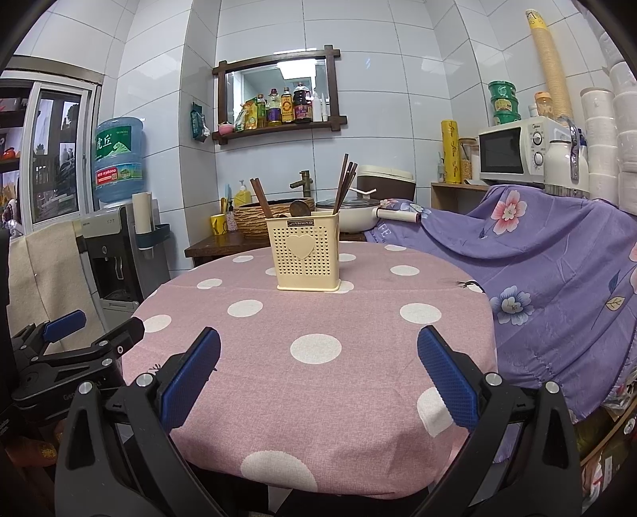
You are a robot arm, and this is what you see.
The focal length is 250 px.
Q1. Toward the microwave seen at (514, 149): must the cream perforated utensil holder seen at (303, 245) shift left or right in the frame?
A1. right

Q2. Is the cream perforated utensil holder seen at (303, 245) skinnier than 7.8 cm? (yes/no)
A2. no

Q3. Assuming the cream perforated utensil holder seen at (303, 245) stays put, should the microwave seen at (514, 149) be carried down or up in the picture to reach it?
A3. down

